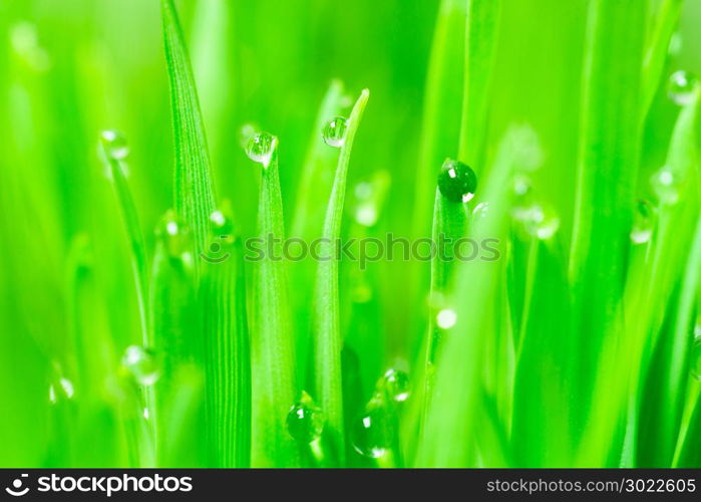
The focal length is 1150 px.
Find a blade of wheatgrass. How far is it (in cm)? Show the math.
Position in the image: (328, 294)
Endpoints: (340, 460), (364, 89)
Size in pixels = sqrt((364 - 340)^2 + (460 - 89)^2) = 372 px
Real size: about 1.8 cm
Distance from the camera = focal length * real size / size in pixels = 1150 * 1.8 / 372 = 5.6 cm
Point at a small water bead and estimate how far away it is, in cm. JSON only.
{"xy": [373, 430], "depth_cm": 5.6}
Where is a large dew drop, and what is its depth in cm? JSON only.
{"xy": [305, 420], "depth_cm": 5.5}
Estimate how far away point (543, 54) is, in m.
0.078
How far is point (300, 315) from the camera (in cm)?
6.1
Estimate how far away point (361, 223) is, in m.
0.065
